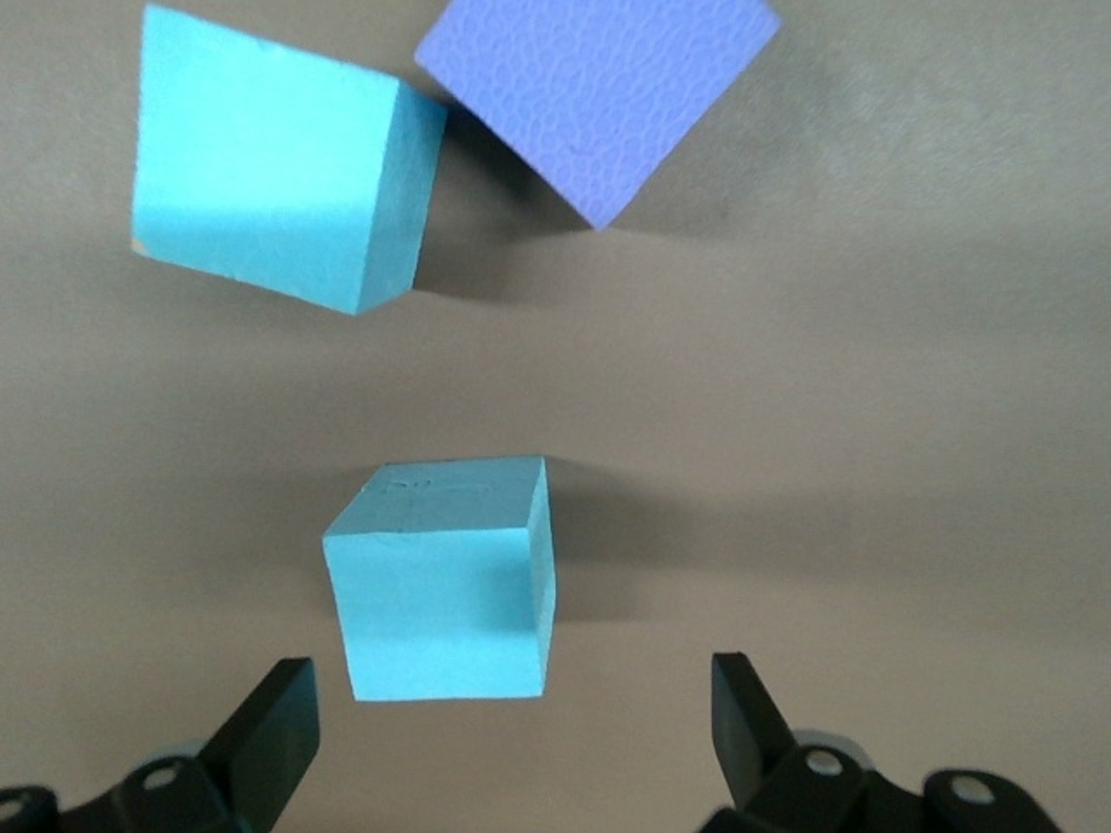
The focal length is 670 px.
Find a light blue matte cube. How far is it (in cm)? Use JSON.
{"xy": [441, 563], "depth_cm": 19.3}
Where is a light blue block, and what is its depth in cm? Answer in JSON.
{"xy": [287, 163], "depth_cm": 16.4}
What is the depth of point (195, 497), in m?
0.25
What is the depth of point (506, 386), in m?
0.24
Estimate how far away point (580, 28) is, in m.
0.15
